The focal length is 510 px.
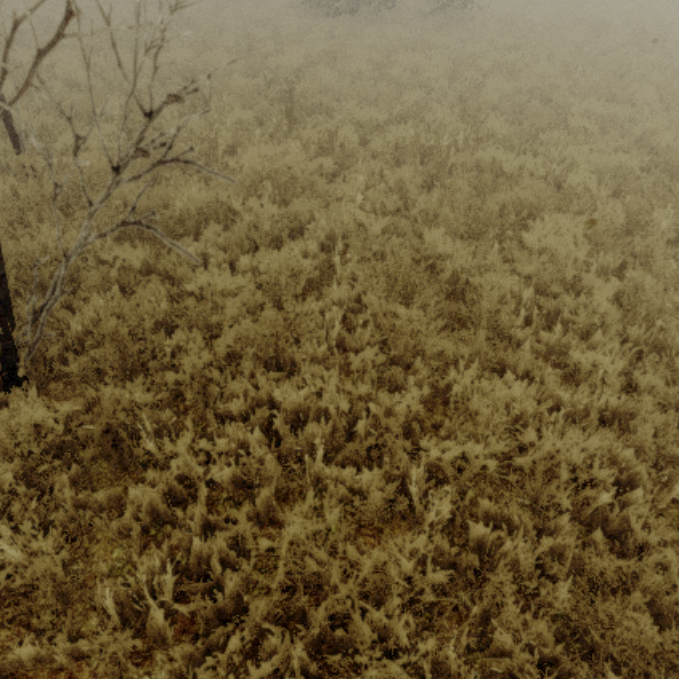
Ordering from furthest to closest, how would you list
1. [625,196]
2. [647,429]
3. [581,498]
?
1. [625,196]
2. [647,429]
3. [581,498]

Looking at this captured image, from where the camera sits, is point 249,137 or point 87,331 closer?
point 87,331

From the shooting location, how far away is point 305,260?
539 centimetres

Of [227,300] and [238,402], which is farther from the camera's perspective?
[227,300]

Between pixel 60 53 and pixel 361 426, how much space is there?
1286cm

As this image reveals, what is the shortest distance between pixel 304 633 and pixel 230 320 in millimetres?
2571

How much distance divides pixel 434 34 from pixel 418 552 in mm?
14596

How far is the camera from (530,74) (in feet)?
36.6

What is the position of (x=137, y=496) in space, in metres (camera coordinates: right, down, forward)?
(-1.37, 1.05, 3.51)

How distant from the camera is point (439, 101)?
31.7 feet

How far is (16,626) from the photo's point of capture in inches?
122

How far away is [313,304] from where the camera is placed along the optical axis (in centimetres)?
505

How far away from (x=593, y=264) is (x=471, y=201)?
1624 millimetres

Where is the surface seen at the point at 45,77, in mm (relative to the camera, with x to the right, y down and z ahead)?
(-6634, -5920, 11163)

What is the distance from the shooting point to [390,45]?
13.3 metres

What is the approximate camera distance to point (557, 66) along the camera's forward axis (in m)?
12.5

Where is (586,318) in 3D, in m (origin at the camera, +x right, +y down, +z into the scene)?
(2.38, -0.22, 5.00)

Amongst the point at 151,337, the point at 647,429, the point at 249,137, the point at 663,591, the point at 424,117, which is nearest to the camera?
the point at 663,591

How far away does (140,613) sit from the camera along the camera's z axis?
315 cm

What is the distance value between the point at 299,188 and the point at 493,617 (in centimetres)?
525

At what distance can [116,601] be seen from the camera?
9.70ft

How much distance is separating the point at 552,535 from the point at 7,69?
5.00 m

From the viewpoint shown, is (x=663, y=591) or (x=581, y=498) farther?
(x=581, y=498)
